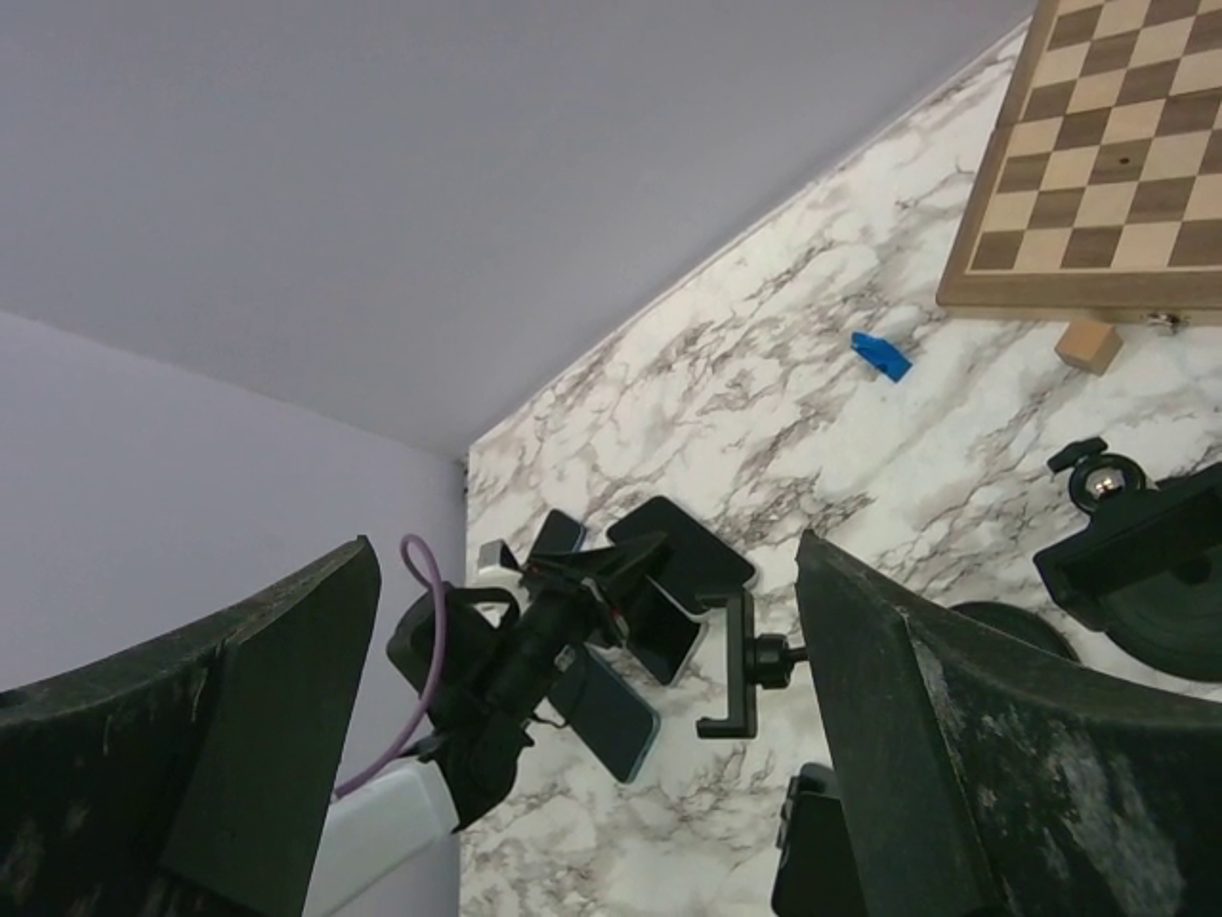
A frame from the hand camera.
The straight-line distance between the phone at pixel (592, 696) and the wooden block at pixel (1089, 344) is 19.7 inches.
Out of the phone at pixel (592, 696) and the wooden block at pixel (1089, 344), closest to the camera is the wooden block.
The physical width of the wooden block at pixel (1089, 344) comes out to 1.3 inches.
